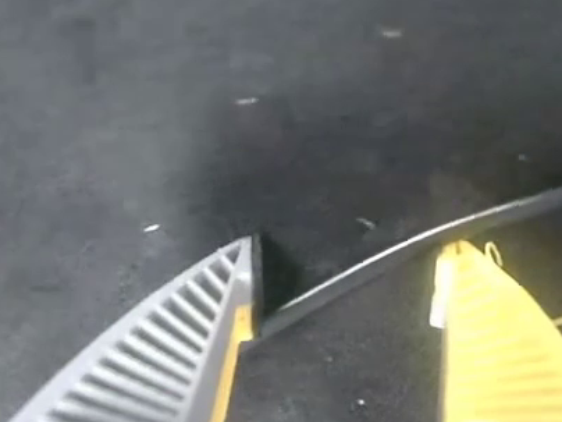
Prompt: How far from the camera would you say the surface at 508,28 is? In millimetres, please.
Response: The surface at 508,28 has a depth from the camera of 120 mm.

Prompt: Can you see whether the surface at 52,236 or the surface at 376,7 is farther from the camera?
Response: Of the pair the surface at 52,236 and the surface at 376,7, the one farther out is the surface at 52,236.

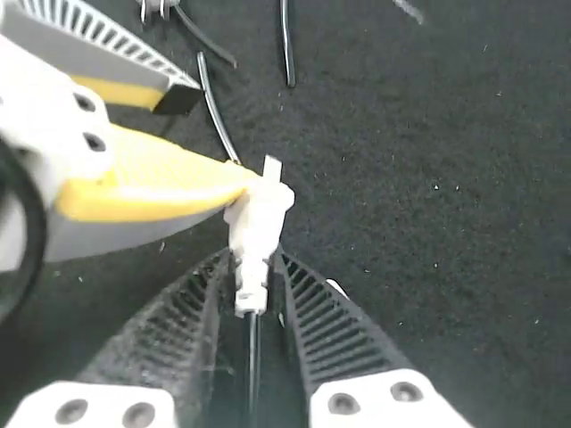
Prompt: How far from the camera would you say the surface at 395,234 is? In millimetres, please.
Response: The surface at 395,234 has a depth from the camera of 208 mm.

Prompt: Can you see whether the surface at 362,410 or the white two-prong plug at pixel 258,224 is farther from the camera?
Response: Of the pair the surface at 362,410 and the white two-prong plug at pixel 258,224, the one farther out is the white two-prong plug at pixel 258,224.

